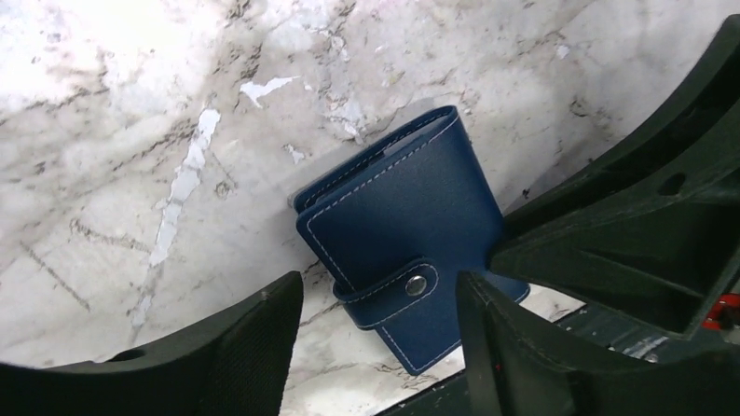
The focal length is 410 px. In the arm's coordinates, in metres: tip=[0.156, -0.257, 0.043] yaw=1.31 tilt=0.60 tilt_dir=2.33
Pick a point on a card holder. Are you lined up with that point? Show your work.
Card holder: pixel (399, 221)
Spot straight below the gripper: (369, 264)
Gap right in the picture ≈ 0.012 m
Gap up in the picture ≈ 0.016 m
Picture right, in the arm's axes = (cos(yaw), sin(yaw)) = (cos(1.31), sin(1.31)) = (0.258, 0.966)
Picture up, in the arm's axes = (-sin(yaw), cos(yaw)) = (-0.966, 0.258)
Move = gap right * picture right + gap up * picture up = 0.012 * (0.258, 0.966) + 0.016 * (-0.966, 0.258) = (-0.012, 0.016) m
New position = tip + move = (0.156, -0.257) + (-0.012, 0.016) = (0.144, -0.241) m
Distance to move = sqrt((-0.012)^2 + 0.016^2) = 0.02000 m
Lined up (within 0.02 m)? 0.02000 >= 0.02, so no
